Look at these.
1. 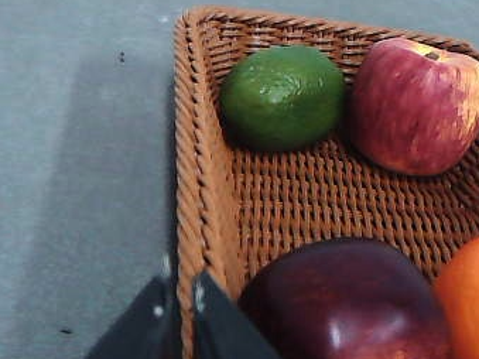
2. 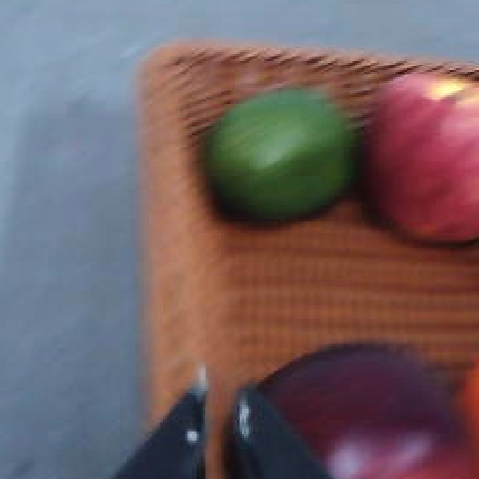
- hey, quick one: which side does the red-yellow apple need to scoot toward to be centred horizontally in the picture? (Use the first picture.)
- left
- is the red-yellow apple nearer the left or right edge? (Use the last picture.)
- right
